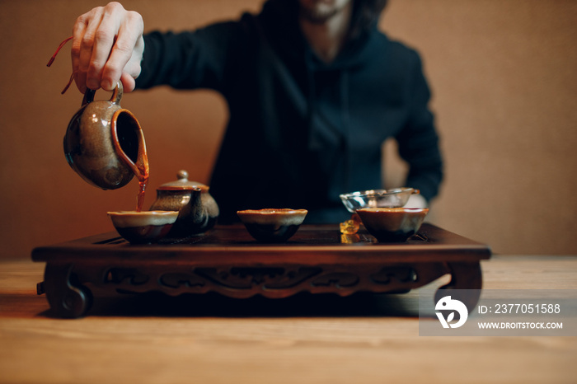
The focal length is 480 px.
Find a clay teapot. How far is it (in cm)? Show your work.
Location: (105, 142)
Opposite edges: (90, 90), (119, 187)
Size in the image = √((119 - 90)² + (187 - 90)²) = 101 px
Real size ≈ 9.6 cm
Distance = focal length · real size / size in the image = 480 · 9.6 / 101 = 45.6 cm
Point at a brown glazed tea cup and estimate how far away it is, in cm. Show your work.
Location: (392, 222)
Opposite edges: (363, 222), (422, 222)
Size in the image = 422 - 363 = 59 px
Real size ≈ 5.6 cm
Distance = focal length · real size / size in the image = 480 · 5.6 / 59 = 45.6 cm
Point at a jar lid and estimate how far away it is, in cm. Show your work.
Location: (183, 183)
Opposite edges: (159, 186), (208, 186)
Size in the image = 208 - 159 = 49 px
Real size ≈ 5.5 cm
Distance = focal length · real size / size in the image = 480 · 5.5 / 49 = 53.9 cm
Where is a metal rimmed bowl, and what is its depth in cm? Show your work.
Location: (377, 199)
Opposite edges: (343, 202), (419, 192)
Size in the image = √((419 - 343)² + (202 - 192)²) = 77 px
Real size ≈ 10.0 cm
Distance = focal length · real size / size in the image = 480 · 10.0 / 77 = 62.3 cm
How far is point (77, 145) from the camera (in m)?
0.451
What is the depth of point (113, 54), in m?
0.501
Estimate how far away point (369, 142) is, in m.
0.881
